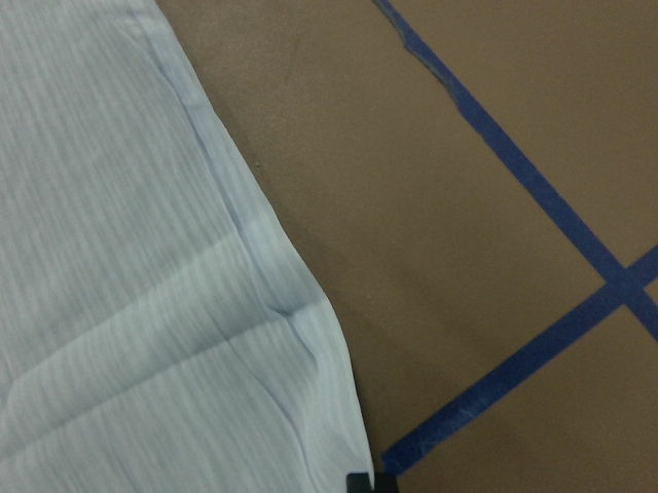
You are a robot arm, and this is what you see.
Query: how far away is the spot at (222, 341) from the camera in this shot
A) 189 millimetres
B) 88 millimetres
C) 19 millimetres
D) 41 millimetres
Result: A) 189 millimetres
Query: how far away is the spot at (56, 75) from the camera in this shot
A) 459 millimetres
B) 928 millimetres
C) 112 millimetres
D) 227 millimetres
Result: D) 227 millimetres
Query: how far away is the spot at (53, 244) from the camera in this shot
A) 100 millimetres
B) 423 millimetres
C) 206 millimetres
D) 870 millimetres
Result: C) 206 millimetres
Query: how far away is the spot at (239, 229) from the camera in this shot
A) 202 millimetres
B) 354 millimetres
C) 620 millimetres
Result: A) 202 millimetres
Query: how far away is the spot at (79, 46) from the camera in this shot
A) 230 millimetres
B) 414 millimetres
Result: A) 230 millimetres
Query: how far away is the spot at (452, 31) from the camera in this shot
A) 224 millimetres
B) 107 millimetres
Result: A) 224 millimetres
